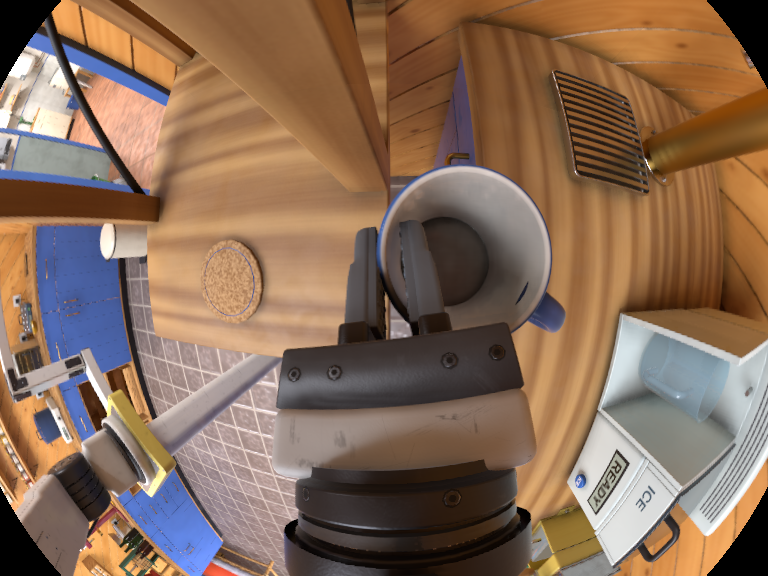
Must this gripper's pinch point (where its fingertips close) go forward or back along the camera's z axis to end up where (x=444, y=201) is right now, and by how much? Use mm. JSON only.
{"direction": "forward", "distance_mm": 20}

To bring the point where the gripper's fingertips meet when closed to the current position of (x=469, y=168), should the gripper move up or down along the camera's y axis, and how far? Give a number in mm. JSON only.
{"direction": "up", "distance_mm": 26}

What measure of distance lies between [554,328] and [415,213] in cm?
10.1

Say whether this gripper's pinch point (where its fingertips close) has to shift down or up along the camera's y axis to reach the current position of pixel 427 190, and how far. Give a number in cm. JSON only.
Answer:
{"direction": "up", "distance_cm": 2.1}

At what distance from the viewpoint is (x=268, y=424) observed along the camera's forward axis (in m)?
1.369

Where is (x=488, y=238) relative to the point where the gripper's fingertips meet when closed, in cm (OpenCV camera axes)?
(7.1, -1.0, 4.5)

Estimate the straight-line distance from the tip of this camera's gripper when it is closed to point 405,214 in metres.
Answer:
0.014

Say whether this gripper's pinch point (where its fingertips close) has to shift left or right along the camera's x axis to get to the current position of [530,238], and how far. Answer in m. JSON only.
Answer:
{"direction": "right", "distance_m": 0.069}

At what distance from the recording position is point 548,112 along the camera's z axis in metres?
0.227

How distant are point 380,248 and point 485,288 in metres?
0.104

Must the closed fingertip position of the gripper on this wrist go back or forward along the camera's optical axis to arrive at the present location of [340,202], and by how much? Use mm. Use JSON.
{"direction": "forward", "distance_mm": 96}

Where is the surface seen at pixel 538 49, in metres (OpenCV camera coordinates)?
(0.219, -0.338, 0.210)

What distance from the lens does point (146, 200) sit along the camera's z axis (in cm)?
22.0

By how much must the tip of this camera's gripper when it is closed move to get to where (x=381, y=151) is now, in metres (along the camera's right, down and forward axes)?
(-0.005, -0.067, 0.032)

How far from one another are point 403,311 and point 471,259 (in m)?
0.105

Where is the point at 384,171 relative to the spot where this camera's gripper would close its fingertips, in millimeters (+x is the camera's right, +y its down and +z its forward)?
(-3, -61, 54)

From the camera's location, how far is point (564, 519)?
278 millimetres

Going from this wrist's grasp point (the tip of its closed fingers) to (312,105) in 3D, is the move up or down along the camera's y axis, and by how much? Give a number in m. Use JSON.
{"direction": "up", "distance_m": 0.041}

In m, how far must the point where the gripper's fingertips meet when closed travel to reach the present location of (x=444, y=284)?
0.080

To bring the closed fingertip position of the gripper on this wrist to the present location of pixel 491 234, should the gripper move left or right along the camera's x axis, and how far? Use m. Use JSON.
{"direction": "right", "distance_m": 0.069}
